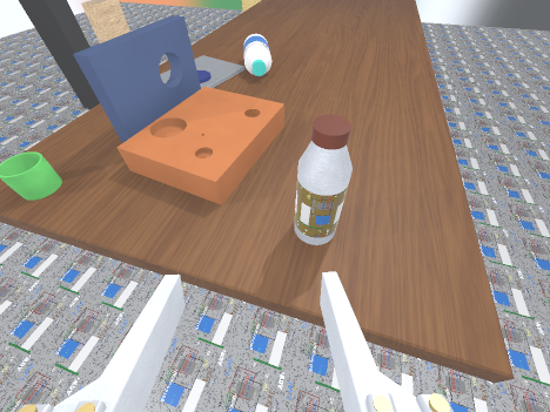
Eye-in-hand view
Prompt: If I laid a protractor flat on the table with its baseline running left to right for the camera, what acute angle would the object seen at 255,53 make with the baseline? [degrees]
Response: 84 deg

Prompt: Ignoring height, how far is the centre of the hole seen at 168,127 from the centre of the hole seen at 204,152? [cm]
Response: 8.8 cm

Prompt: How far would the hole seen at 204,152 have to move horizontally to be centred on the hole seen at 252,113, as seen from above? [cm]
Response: 11.3 cm

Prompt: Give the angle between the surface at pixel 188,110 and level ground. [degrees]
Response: 0 deg

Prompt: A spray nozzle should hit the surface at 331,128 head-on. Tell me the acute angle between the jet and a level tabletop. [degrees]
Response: 90 deg

